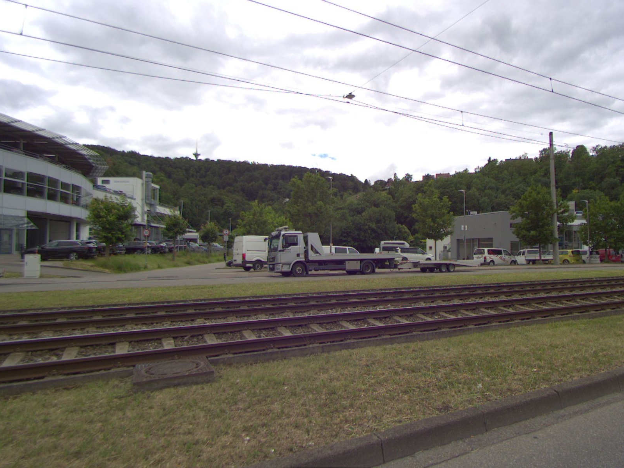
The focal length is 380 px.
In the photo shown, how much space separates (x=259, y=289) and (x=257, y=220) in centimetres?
2455

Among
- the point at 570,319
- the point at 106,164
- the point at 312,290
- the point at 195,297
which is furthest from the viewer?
the point at 106,164

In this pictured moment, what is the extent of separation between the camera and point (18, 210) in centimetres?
3860

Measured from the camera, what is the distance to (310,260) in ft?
72.6

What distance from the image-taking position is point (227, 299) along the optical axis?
33.2 ft

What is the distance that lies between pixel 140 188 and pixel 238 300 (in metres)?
70.4

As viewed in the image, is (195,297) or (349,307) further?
(195,297)

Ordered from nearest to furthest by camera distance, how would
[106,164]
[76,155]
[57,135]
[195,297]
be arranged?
[195,297] → [57,135] → [76,155] → [106,164]

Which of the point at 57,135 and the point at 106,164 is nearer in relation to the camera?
the point at 57,135

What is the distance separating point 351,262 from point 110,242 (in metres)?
18.7

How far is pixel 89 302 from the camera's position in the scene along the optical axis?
971 cm

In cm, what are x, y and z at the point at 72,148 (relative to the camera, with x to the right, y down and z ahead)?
(-2781, -957, 4635)

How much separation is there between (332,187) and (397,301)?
66.0 feet

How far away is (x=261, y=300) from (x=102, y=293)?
4.43m

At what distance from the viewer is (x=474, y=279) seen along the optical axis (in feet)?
49.0

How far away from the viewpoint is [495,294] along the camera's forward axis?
11272 millimetres

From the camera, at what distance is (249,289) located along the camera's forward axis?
11.7 metres

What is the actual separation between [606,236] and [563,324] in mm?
44435

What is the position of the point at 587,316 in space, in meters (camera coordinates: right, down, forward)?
(5.51, 1.57, 7.37)

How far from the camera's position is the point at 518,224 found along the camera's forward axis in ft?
129

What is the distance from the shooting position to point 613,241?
40.6 m

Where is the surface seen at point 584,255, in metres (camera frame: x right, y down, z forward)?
(33.15, 2.51, 45.04)

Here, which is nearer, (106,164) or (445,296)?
(445,296)
